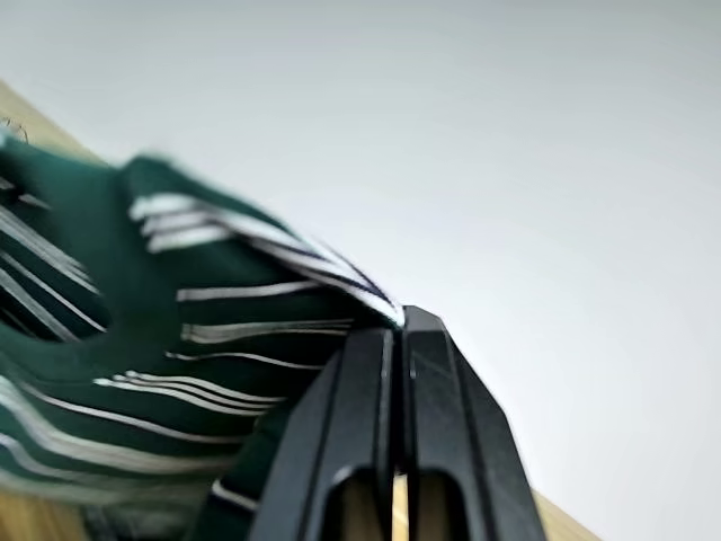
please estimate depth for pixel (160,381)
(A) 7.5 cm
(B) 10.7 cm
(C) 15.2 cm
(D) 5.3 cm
B
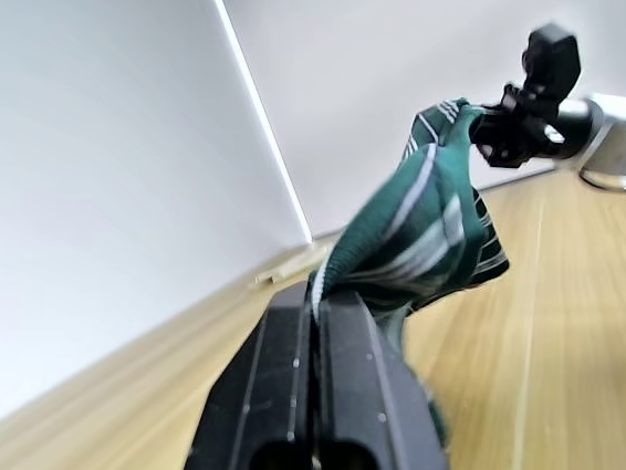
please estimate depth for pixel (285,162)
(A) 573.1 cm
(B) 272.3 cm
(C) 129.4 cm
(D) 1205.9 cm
C
